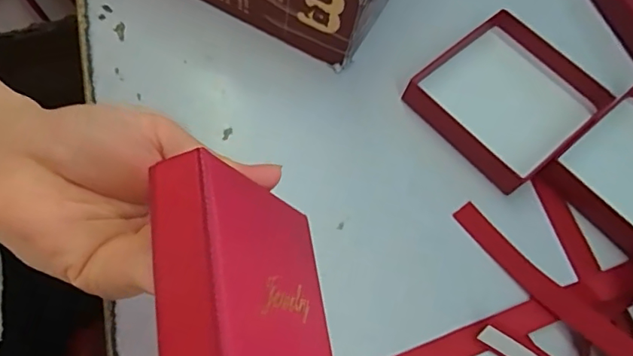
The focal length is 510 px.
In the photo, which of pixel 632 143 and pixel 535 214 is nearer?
pixel 535 214

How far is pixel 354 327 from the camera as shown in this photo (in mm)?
279

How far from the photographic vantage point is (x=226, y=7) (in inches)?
13.74

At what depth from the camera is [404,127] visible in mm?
333

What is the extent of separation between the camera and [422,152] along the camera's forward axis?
32.8cm

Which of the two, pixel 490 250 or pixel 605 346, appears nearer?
pixel 605 346

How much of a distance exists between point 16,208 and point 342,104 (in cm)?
21.8

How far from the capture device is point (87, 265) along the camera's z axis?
0.166 meters

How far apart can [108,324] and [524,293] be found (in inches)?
9.06

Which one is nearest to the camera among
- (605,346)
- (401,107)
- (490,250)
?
(605,346)

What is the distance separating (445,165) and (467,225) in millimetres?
39

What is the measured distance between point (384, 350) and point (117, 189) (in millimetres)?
170

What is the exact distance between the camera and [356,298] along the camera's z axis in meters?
0.286

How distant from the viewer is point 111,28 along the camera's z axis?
1.117 ft

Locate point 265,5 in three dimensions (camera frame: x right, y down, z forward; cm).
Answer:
(-3.3, -11.0, 32.8)

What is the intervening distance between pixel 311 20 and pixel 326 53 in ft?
0.087

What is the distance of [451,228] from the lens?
310mm

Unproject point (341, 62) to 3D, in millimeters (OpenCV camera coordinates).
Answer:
(15, -75, 337)

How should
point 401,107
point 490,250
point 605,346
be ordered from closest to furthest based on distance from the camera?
point 605,346 → point 490,250 → point 401,107

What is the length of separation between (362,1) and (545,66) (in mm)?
140

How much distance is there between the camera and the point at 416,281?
29.5 centimetres

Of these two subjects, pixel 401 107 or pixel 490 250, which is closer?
pixel 490 250

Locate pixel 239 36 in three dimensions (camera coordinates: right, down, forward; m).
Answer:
(-0.054, -0.098, 0.355)
